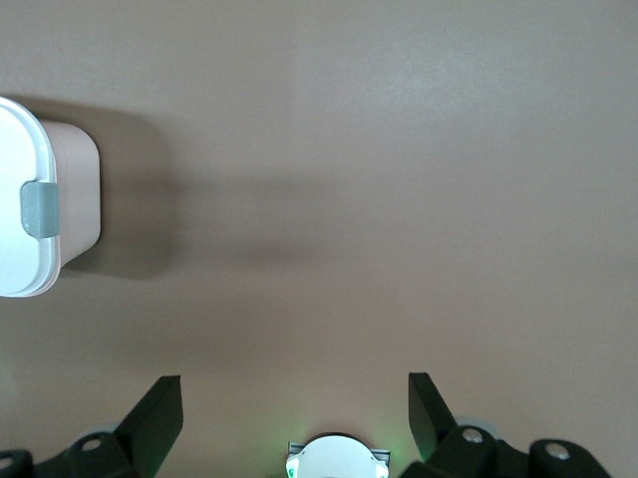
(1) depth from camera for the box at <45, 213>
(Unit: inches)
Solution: 17.3
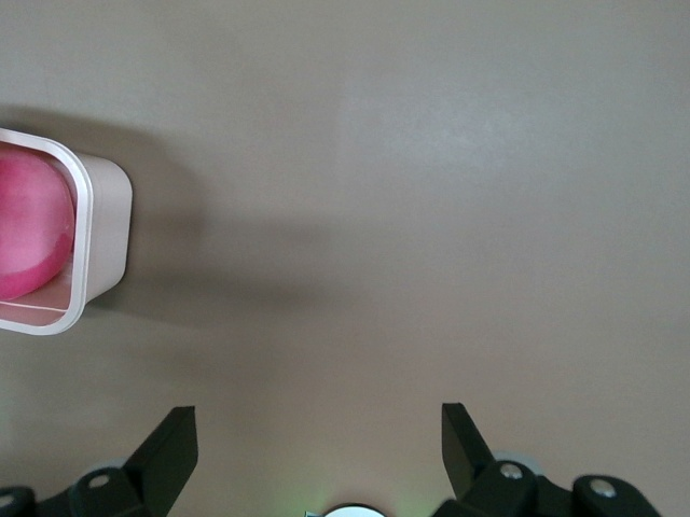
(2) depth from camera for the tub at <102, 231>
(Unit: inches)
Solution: 20.4
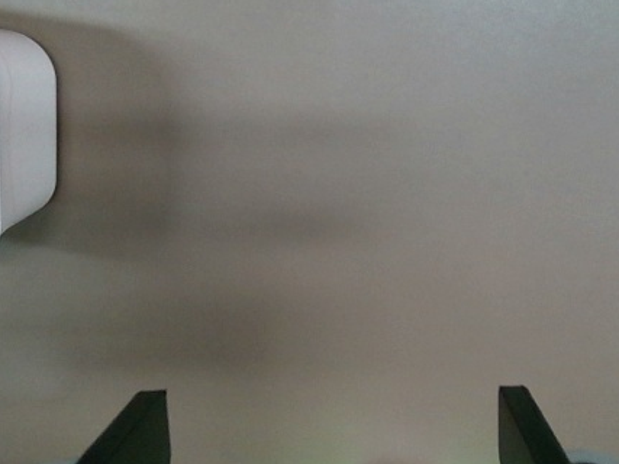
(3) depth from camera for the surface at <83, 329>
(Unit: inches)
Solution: 28.4
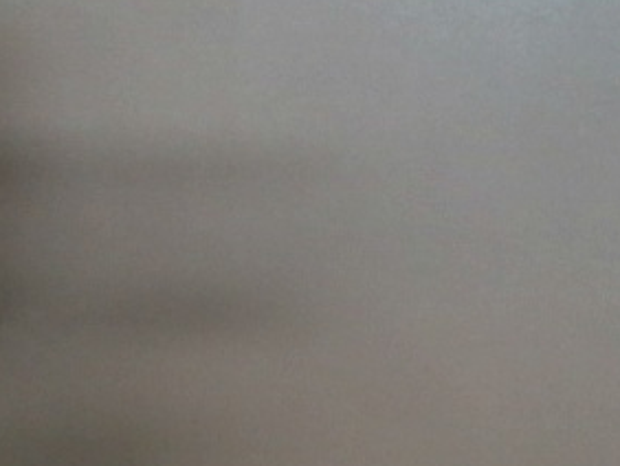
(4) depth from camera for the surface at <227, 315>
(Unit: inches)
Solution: 24.6
